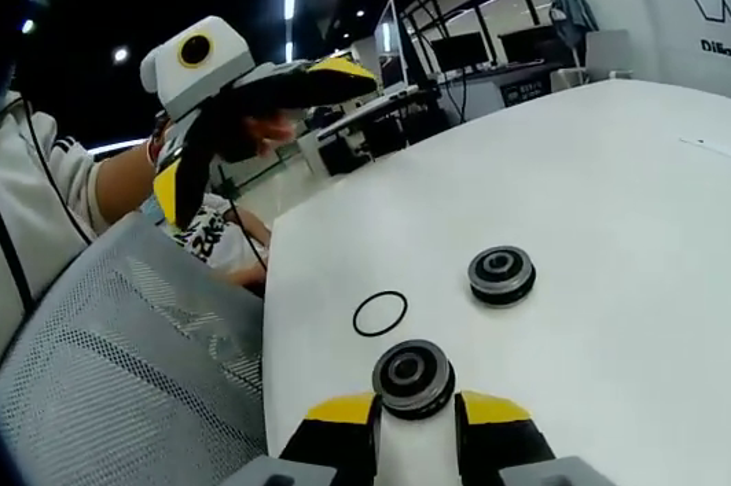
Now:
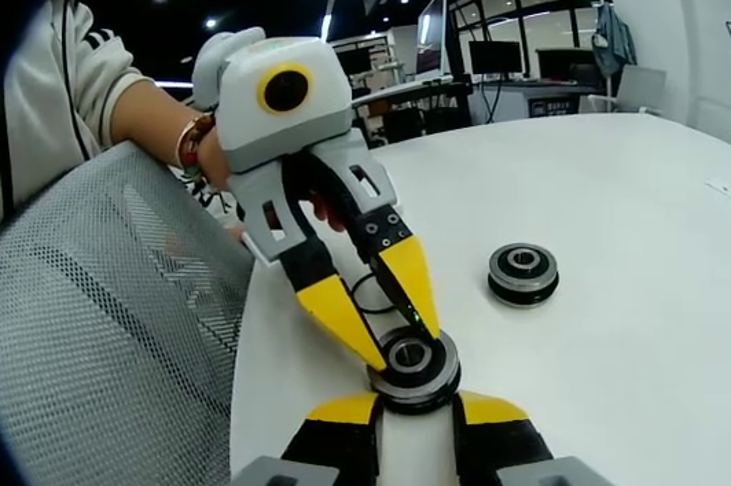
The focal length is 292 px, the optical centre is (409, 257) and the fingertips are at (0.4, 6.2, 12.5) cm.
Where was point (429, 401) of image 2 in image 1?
[426, 406]
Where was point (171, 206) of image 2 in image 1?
[175, 267]
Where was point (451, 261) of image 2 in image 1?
[435, 275]
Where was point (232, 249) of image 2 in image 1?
[240, 294]
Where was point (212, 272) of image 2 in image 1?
[226, 320]
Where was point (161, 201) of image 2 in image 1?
[165, 264]
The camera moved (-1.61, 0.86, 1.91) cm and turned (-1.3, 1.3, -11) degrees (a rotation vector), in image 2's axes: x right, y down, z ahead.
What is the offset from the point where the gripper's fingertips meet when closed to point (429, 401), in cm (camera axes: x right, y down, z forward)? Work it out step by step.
Match in image 1: (426, 406)
Lens distortion: too large to triangulate
Depth by eye ≈ 11.1 cm
Right of the camera ≈ 0.8 cm
Down from the camera ≈ 6.0 cm
From the fingertips = (right, down, depth) − fingertips = (0.8, 6.0, 11.1) − (0.4, 6.2, 12.5) = (0.4, -0.2, -1.4) cm
Would closing now pinch that exact spot? yes
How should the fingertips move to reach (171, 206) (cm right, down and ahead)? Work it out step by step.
Match in image 1: (175, 267)
Lens distortion: too large to triangulate
Depth by eye ≈ 19.7 cm
Right of the camera ≈ -21.8 cm
Down from the camera ≈ -4.7 cm
From the fingertips = (right, down, depth) − fingertips = (-21.8, -4.7, 19.7) − (0.4, 6.2, 12.5) = (-22.2, -10.9, 7.2) cm
Would closing now pinch that exact spot? no
